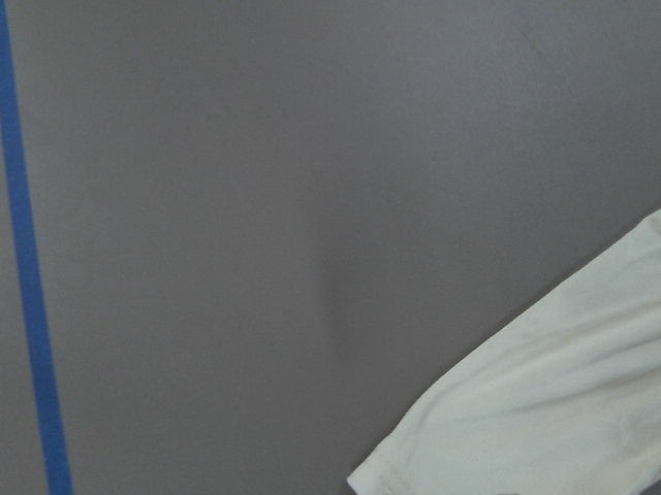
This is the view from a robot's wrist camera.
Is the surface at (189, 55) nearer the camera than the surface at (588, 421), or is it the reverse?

The surface at (588, 421)

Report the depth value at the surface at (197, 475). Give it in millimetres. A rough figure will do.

209 mm

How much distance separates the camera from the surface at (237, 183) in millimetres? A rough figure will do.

238 mm

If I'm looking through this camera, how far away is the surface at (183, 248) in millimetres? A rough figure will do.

230 mm

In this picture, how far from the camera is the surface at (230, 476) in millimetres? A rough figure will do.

210 mm

